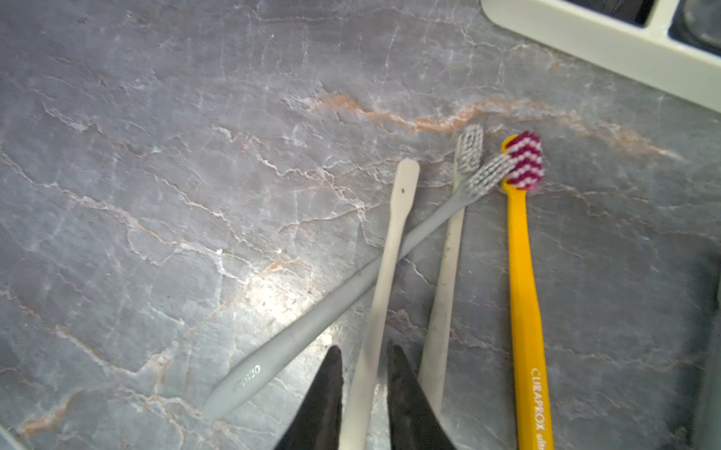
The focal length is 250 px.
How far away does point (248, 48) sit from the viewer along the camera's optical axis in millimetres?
142

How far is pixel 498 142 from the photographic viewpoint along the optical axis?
0.124m

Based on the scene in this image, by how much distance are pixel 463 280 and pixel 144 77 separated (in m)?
0.208

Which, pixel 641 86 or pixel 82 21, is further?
pixel 82 21

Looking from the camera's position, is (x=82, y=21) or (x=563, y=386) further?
(x=82, y=21)

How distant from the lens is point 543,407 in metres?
0.106

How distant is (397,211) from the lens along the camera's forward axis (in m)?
0.117

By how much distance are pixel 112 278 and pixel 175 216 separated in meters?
0.050

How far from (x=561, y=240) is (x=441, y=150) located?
0.069 m

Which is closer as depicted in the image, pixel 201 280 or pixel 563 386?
pixel 563 386

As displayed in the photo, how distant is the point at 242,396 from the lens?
0.130 meters

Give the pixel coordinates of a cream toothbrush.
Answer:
(389, 250)

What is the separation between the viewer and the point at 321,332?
12.8cm

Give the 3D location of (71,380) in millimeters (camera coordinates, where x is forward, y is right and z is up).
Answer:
(143, -164, -85)

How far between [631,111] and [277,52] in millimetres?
179

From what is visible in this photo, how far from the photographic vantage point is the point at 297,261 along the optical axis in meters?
0.132

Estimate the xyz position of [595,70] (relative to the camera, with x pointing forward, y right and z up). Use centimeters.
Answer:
(12.1, 11.2, 6.6)

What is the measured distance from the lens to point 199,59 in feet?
0.477
